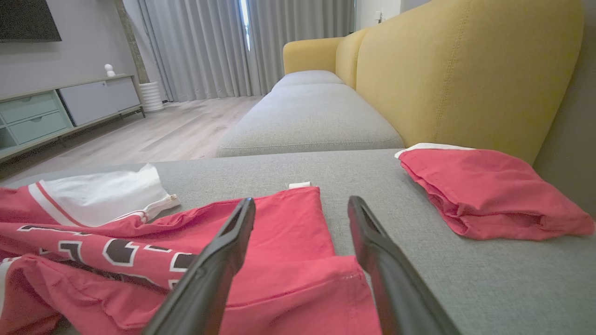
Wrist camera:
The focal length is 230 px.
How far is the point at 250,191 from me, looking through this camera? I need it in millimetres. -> 318 mm
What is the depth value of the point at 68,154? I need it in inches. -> 69.5 in
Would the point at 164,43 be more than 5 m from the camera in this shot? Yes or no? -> No
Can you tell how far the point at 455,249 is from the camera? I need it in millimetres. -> 216 mm
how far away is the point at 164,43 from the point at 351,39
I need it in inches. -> 118.1 in
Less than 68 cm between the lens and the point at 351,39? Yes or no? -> No
